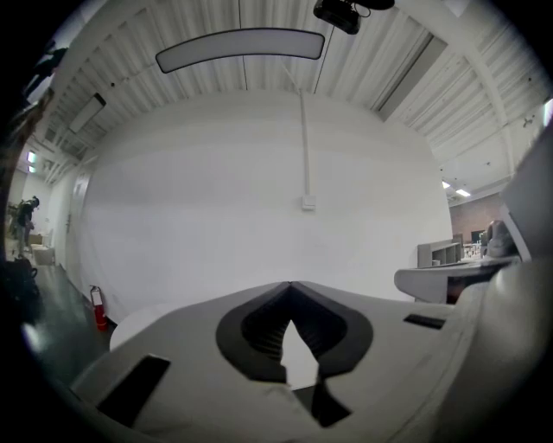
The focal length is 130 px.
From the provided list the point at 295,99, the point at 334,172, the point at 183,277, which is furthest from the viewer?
the point at 295,99

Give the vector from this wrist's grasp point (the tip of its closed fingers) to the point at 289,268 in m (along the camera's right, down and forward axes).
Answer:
(0.027, 0.238, 0.623)

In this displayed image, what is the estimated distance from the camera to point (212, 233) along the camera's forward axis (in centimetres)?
72.6

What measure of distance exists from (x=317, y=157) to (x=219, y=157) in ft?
2.33

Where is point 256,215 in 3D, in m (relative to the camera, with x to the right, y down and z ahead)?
(-0.162, -0.019, 0.775)

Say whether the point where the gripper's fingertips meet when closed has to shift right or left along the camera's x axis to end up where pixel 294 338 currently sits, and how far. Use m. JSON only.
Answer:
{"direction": "right", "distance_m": 0.056}

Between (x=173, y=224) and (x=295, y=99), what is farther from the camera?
(x=295, y=99)

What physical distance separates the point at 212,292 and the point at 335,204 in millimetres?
946

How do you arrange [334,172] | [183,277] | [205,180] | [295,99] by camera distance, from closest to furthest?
[183,277]
[205,180]
[334,172]
[295,99]

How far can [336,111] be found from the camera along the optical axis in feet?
3.24

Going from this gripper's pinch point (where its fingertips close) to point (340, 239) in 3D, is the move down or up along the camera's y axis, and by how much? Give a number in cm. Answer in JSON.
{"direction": "down", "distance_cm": 7.7}

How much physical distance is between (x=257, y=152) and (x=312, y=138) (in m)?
0.45

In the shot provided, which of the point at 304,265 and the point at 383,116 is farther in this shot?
the point at 383,116

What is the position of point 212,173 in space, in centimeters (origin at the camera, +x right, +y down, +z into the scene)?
(-48.3, -31.1, 79.5)

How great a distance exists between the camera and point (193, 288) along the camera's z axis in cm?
63.3

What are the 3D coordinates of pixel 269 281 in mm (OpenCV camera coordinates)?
(-80, 362, 706)

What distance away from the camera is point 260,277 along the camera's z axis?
707mm

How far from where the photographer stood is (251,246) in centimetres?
73.8

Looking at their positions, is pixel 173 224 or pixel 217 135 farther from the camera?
pixel 217 135

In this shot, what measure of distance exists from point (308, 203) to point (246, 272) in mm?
548

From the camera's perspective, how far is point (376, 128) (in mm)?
1001

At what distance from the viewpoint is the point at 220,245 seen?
28.28 inches

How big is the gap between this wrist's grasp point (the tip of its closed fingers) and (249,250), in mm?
668

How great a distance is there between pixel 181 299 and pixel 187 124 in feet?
4.55

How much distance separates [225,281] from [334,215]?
79.2cm

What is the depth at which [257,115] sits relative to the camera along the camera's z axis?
2.990 feet

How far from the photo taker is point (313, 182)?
85.0 cm
